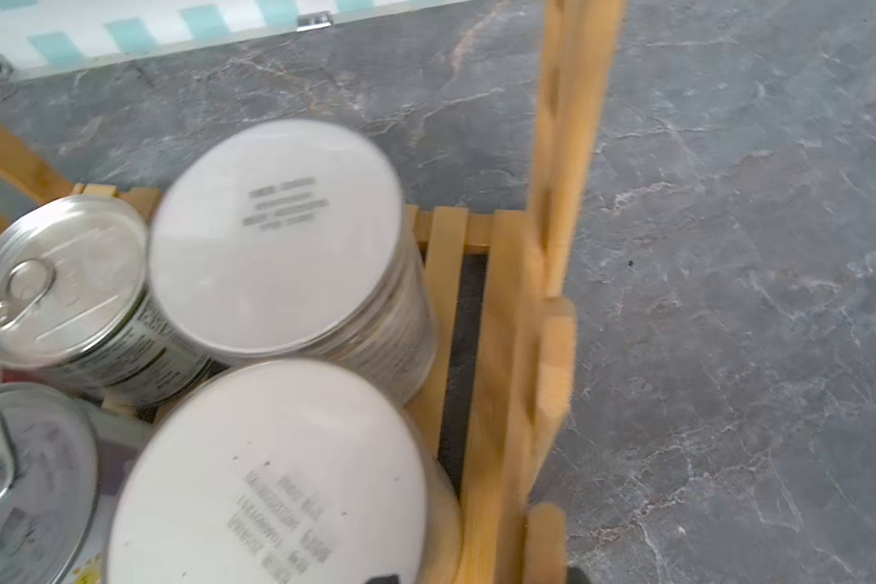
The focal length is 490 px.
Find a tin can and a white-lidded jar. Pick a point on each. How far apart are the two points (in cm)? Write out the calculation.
Tin can: at (65, 317), depth ≈ 19.5 cm
White-lidded jar: at (288, 495), depth ≈ 12.9 cm
Offset across the image ≈ 12.3 cm
Depth offset = 19.5 - 12.9 = 6.6 cm
Total distance = √(offset across the image² + depth offset²) = √(12.3² + 6.6²) = 14.0 cm
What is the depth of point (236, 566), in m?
0.123
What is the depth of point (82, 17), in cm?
37.7
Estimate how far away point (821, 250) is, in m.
0.282
